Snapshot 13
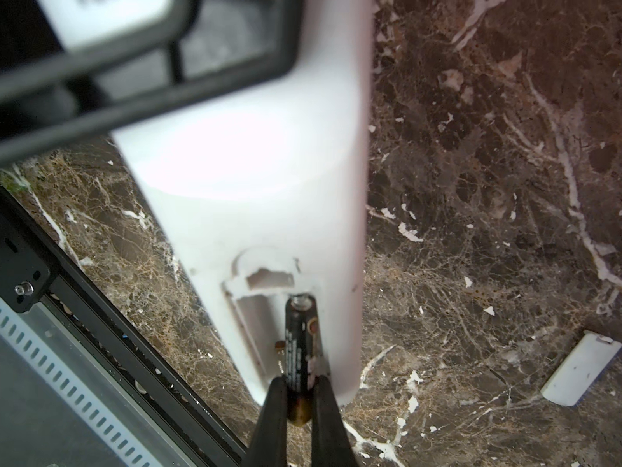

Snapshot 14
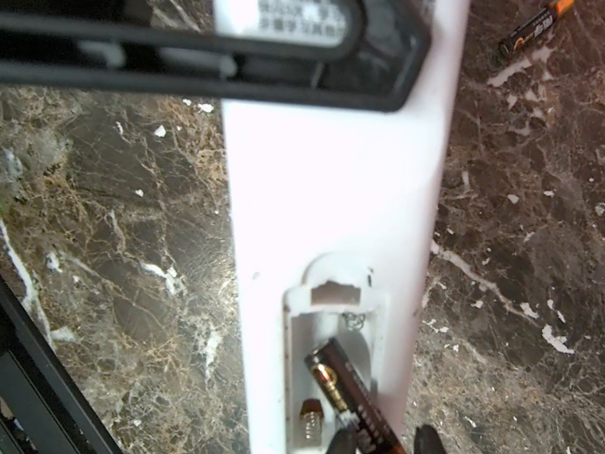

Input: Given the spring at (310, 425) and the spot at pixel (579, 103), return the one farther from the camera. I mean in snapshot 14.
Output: spot at pixel (579, 103)
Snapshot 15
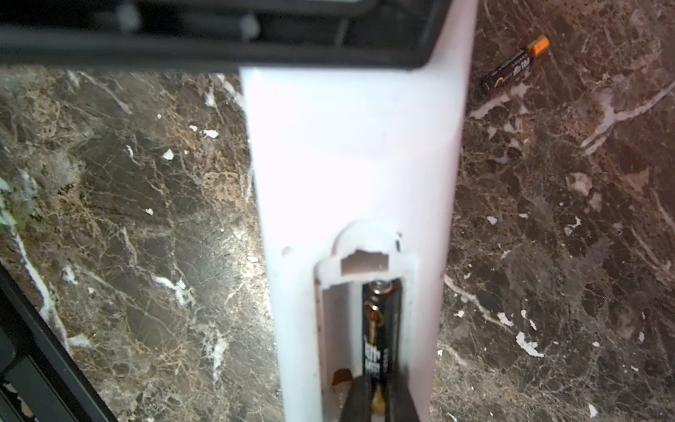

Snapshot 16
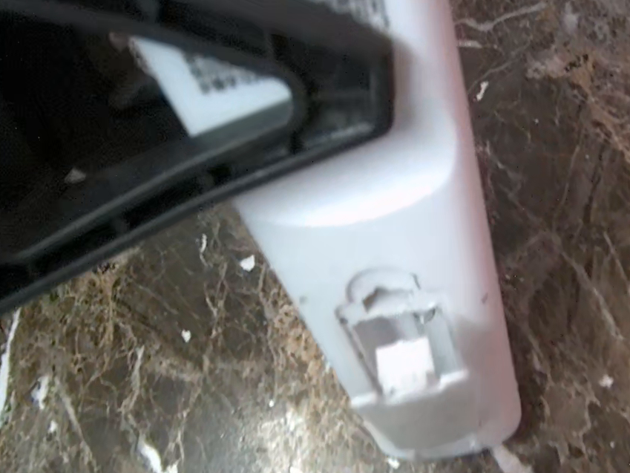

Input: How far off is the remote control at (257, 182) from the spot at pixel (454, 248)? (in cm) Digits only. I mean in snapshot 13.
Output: 20.0
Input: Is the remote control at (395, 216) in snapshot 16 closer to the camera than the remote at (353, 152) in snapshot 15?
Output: no
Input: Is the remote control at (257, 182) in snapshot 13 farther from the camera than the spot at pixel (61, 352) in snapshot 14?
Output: no
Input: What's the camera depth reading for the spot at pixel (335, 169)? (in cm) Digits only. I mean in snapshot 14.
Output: 7.7
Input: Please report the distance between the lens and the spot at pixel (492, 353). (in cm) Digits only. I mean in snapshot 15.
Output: 19.4
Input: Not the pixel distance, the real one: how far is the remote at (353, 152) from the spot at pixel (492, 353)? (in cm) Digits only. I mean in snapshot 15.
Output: 18.7
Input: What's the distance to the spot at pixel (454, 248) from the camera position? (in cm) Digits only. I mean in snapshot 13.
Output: 20.8
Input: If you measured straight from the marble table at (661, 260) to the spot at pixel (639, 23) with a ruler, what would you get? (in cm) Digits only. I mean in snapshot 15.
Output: 14.0
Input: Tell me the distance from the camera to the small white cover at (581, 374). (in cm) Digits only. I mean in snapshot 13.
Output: 20.7
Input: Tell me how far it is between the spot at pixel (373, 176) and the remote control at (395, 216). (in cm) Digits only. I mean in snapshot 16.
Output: 0.9
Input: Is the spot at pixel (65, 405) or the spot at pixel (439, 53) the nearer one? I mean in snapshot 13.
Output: spot at pixel (439, 53)
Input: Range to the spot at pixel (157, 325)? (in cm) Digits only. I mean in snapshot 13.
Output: 24.4
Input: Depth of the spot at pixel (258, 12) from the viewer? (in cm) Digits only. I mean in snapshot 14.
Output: 6.8
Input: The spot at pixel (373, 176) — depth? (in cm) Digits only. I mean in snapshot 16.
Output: 9.0
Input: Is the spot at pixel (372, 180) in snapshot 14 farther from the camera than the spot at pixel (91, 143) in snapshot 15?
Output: no
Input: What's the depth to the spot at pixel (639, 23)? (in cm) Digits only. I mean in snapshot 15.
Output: 17.4
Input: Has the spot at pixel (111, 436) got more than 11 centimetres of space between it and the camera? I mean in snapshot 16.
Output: yes
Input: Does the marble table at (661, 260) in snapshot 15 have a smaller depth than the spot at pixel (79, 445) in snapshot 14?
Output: yes
